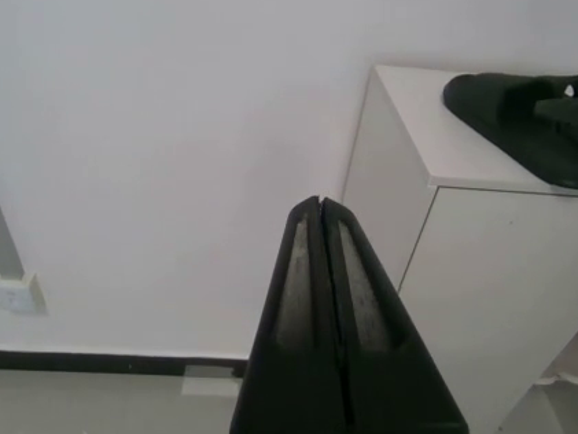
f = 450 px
| the cabinet at (507, 295) distance to camera | 0.490 m. |
